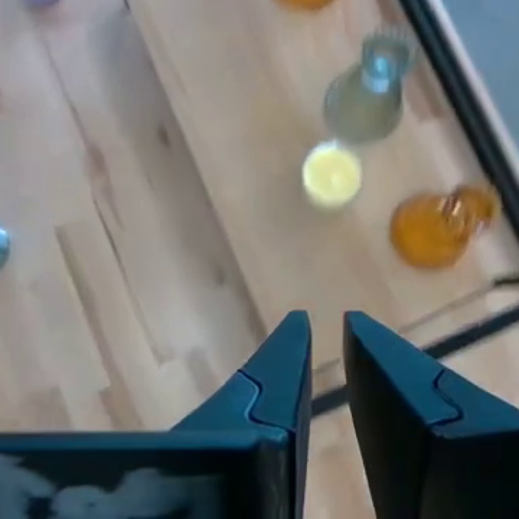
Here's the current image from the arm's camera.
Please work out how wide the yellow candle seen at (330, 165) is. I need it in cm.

About 4.6 centimetres.

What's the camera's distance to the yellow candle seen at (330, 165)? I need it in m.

About 0.373 metres.

